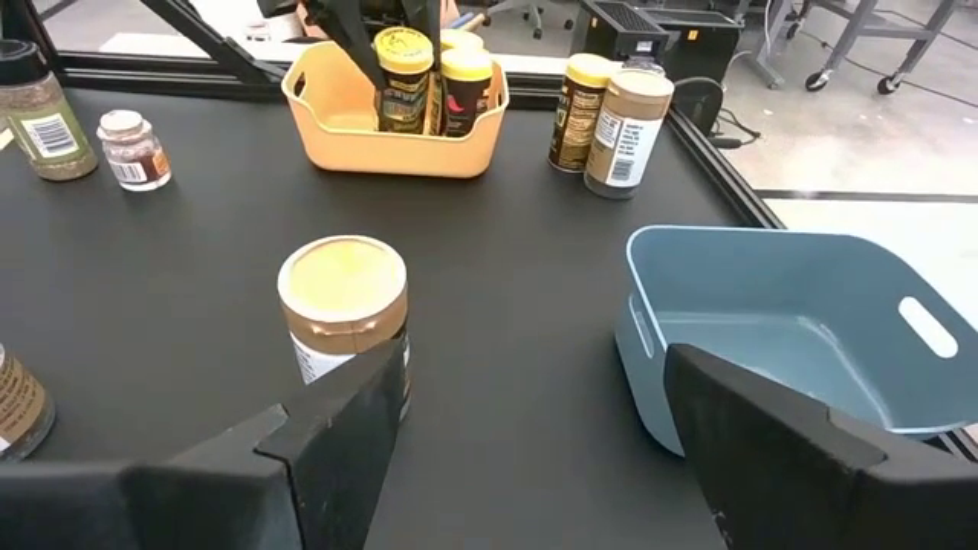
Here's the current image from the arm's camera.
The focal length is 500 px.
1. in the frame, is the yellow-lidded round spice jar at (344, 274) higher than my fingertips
yes
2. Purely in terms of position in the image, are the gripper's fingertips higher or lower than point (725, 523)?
higher
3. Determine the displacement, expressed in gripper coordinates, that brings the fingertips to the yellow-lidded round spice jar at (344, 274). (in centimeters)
left 7.9 / down 2.4 / forward 12.2
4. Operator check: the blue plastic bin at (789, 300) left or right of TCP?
right
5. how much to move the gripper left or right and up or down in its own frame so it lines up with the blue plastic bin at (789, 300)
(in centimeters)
right 22.5 / down 9.8
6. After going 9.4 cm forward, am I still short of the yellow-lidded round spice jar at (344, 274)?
yes
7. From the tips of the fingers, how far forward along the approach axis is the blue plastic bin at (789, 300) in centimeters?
26.3
